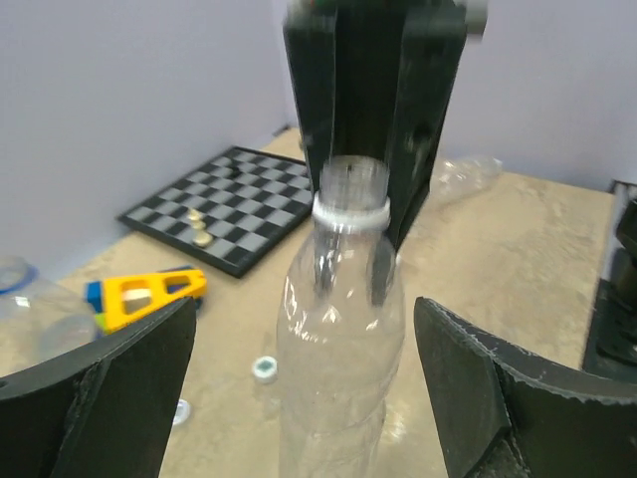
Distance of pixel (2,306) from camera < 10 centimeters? no
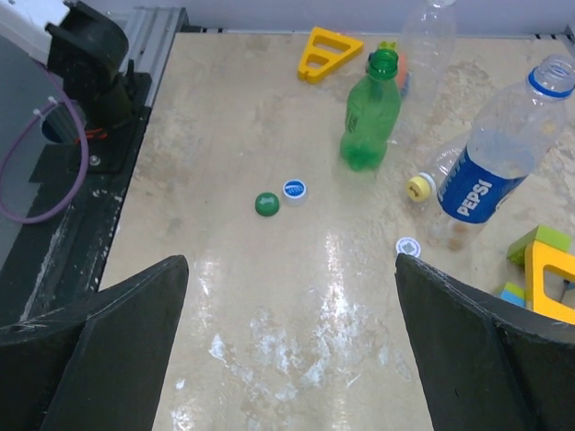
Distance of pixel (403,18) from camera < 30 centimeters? no
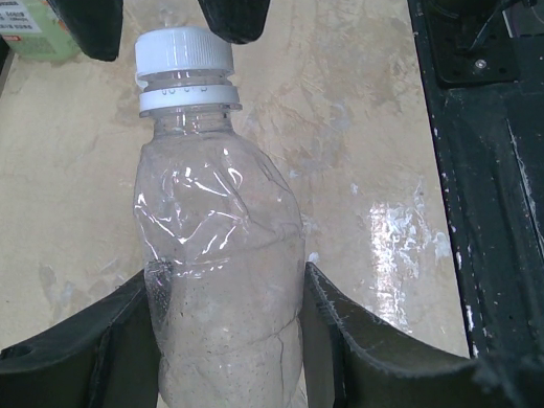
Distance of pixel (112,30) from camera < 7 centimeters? no
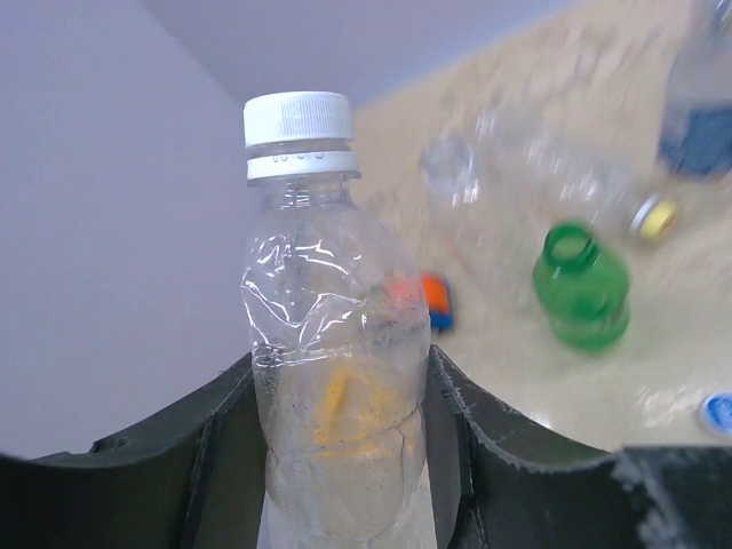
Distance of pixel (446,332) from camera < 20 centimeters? no
